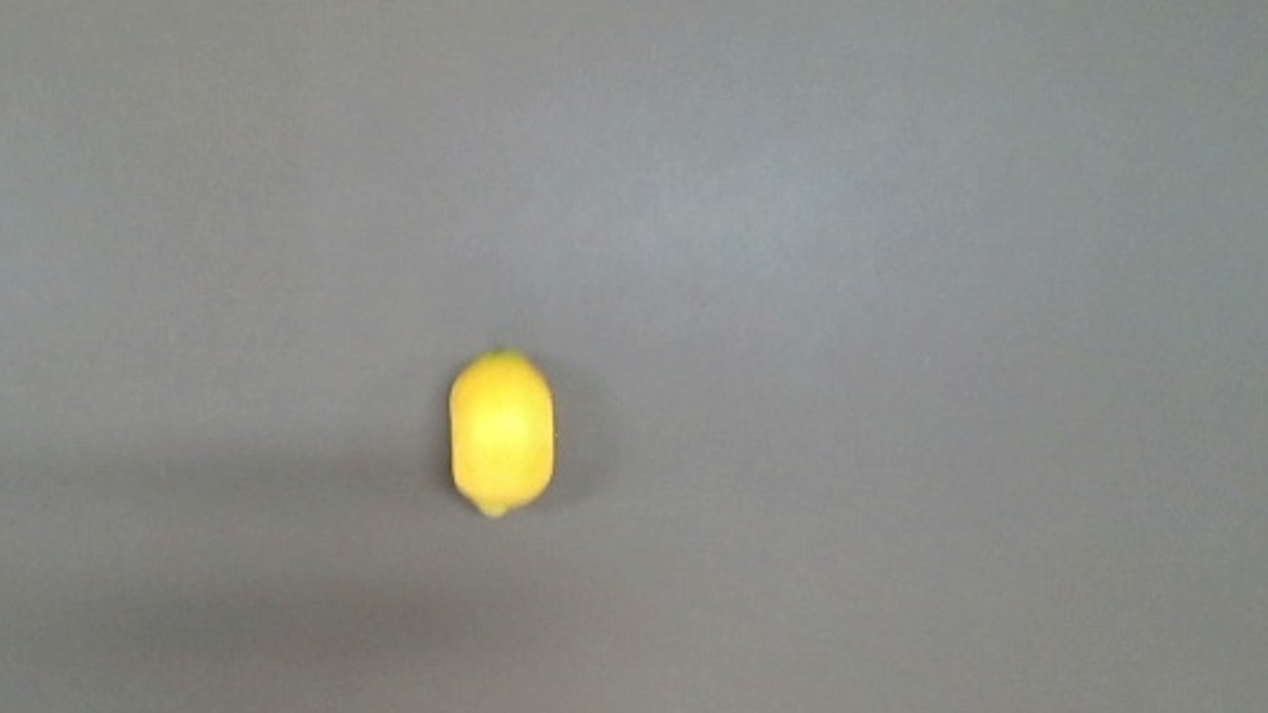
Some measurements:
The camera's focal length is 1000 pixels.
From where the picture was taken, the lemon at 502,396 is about 54 centimetres away.
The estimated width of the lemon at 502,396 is 6 centimetres.
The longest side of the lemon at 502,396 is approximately 9 centimetres.
